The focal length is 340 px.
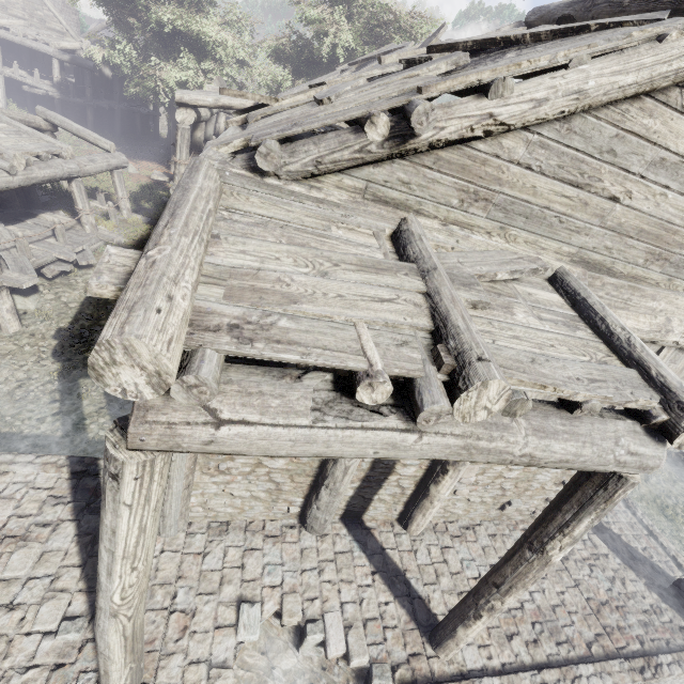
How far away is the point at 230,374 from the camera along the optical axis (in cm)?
221

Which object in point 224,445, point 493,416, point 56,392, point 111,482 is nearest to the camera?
point 224,445

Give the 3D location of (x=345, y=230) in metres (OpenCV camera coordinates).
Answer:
(0.04, -1.18, 3.60)

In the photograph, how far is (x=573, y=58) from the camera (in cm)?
309

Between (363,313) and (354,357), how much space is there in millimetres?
444

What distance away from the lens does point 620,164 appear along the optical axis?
3.78m

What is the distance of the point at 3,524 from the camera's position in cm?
533

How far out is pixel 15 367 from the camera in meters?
8.82

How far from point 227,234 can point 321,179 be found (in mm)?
1302

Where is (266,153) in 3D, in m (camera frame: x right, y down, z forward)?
(-0.70, -1.75, 3.17)

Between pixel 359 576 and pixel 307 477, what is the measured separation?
2100 mm

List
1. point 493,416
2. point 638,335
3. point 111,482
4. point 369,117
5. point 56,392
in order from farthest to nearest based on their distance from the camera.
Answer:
point 56,392, point 638,335, point 369,117, point 493,416, point 111,482

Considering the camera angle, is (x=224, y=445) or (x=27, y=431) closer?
(x=224, y=445)

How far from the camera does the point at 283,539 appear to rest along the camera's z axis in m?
6.36

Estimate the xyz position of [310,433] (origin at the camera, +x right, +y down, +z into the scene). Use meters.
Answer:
(-0.20, 0.59, 2.21)

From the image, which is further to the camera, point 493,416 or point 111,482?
point 493,416

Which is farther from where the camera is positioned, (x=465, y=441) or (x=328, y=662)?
(x=328, y=662)

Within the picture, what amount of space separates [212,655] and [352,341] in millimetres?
5323

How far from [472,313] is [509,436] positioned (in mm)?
1144

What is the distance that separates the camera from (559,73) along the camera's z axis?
3.14 m

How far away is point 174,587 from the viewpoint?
530cm

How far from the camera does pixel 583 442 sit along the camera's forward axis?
9.56 feet

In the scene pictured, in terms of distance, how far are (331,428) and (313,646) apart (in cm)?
528
